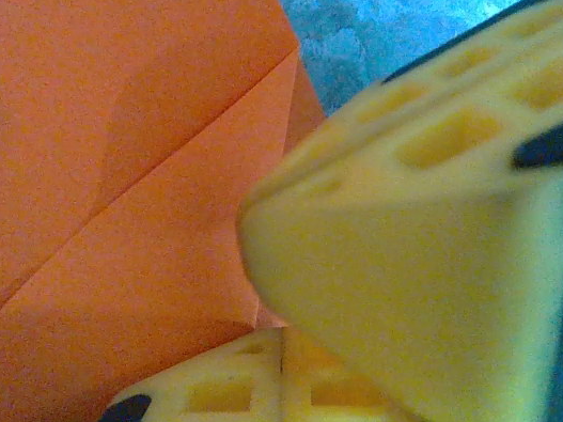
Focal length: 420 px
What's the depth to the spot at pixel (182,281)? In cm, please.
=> 7.4 cm
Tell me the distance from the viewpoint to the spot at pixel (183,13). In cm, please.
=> 6.6 cm
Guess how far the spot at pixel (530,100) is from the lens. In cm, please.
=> 4.6 cm
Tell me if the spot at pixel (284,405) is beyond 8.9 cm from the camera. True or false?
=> False
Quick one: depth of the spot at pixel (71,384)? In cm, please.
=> 6.3 cm
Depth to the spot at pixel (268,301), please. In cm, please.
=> 6.0 cm
